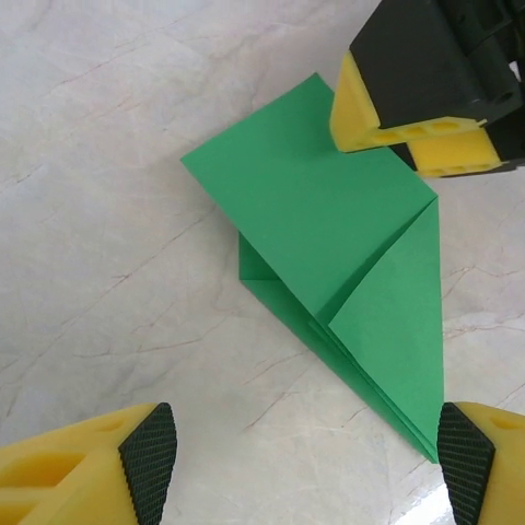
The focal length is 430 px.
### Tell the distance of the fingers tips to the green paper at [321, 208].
135 mm

